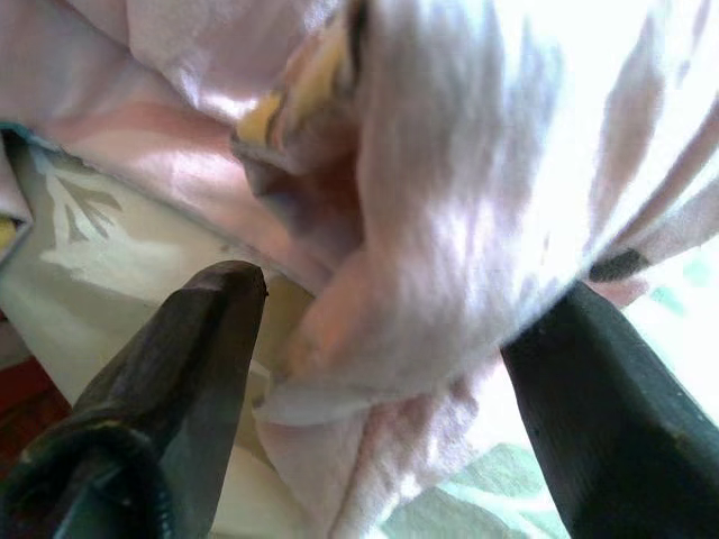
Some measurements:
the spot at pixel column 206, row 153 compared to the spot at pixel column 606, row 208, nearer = spot at pixel column 606, row 208
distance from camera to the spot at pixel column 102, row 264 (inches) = 5.4
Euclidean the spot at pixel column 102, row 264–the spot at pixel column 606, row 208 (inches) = 5.3
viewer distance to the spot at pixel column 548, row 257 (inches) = 2.3
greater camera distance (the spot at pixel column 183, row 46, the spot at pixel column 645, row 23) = spot at pixel column 183, row 46
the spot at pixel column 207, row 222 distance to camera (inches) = 5.0
